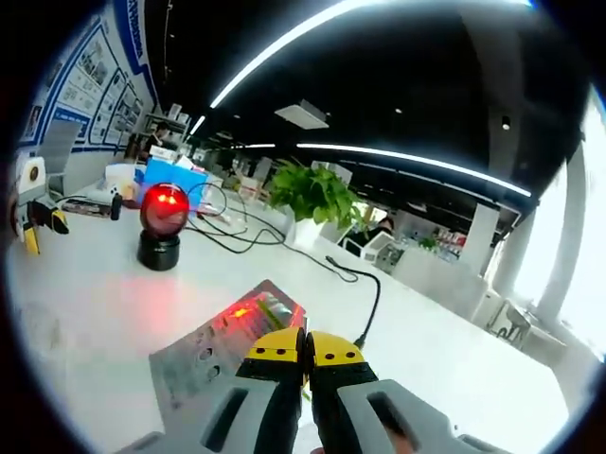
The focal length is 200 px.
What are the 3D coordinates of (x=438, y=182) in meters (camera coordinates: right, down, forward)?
(2.939, -1.220, 4.038)

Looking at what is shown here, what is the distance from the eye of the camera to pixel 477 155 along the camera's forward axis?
7.600 feet

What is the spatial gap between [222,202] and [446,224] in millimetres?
5480

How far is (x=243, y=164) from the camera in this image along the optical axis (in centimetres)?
568.3

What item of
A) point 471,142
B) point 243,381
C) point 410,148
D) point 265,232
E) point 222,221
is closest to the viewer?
point 243,381

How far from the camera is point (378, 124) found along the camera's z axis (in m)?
3.137

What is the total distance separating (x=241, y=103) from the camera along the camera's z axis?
3.951m

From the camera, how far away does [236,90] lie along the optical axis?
3332 mm

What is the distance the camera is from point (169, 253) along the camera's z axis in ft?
0.864

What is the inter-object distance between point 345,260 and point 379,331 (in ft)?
1.489

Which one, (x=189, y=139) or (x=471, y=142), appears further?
(x=189, y=139)

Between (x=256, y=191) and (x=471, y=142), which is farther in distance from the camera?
(x=471, y=142)

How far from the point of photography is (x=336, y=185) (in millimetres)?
667

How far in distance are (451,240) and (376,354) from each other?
213.72 inches

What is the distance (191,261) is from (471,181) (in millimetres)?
4817

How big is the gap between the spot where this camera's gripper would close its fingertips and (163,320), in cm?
20.3

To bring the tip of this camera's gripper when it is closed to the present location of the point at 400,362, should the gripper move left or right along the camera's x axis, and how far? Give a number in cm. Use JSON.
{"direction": "right", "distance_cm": 12.5}

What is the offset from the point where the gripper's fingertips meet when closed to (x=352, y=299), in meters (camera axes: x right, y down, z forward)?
(0.076, 0.101, 0.322)

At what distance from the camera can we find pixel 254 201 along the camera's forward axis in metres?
1.293

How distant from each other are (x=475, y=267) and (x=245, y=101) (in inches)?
264.57

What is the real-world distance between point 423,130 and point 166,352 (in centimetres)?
359.7

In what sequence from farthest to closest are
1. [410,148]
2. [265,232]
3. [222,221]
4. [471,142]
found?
[410,148] → [471,142] → [265,232] → [222,221]

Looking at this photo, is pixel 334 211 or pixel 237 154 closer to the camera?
pixel 334 211

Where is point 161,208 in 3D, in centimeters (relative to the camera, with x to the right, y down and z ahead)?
(-23.2, -3.7, 23.5)

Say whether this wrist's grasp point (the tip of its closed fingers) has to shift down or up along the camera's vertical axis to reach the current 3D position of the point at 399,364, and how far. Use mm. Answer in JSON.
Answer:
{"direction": "down", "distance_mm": 154}

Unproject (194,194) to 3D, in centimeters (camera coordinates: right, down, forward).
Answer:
(-39.9, -12.8, 56.8)

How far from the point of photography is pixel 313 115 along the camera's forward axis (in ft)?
11.288
